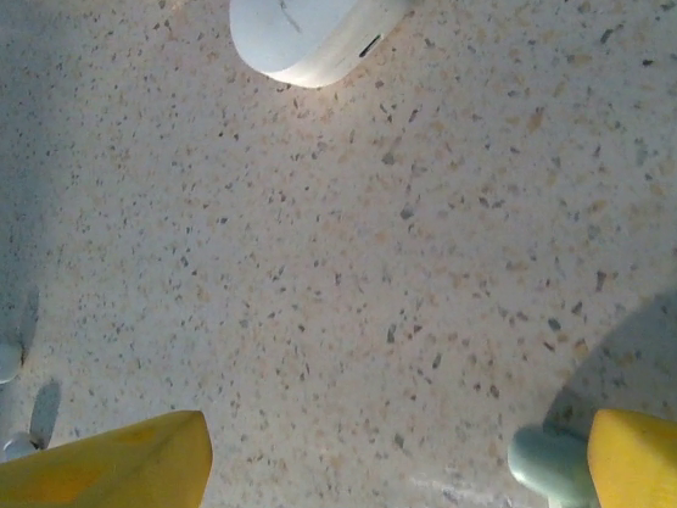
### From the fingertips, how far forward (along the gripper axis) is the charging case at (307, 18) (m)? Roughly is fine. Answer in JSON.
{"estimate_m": 0.07}

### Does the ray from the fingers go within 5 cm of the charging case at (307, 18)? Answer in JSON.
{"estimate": false}

